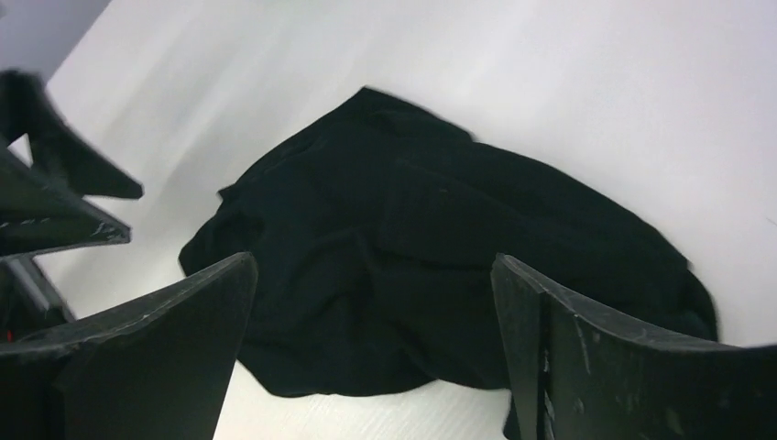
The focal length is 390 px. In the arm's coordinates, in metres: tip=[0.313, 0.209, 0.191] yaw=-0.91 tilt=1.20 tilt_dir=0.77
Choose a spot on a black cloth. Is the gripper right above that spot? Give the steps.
Black cloth: at (430, 257)
Going straight down, the gripper lands at: (424, 297)
Error right in the image ≈ 0.006 m
Error up in the image ≈ 0.024 m
Image right, in the arm's axes = (cos(yaw), sin(yaw)) = (cos(-0.91), sin(-0.91)) = (0.614, -0.790)
Image up, in the arm's axes = (-sin(yaw), cos(yaw)) = (0.790, 0.614)
Move = error right × image right + error up × image up = 0.006 × (0.614, -0.790) + 0.024 × (0.790, 0.614) = (0.023, 0.010) m
New position = tip + move = (0.313, 0.209) + (0.023, 0.010) = (0.336, 0.219) m
Distance to move = √(0.023² + 0.010²) = 0.025 m
Lined up (within 0.02 m)? 0.025 ≥ 0.02, so no
